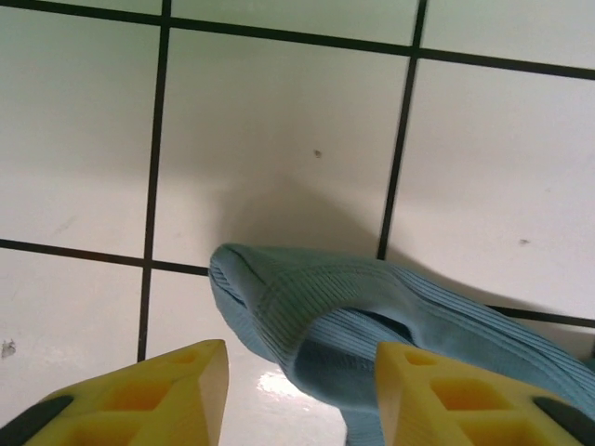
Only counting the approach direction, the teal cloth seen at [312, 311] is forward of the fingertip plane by 1.1 centimetres.
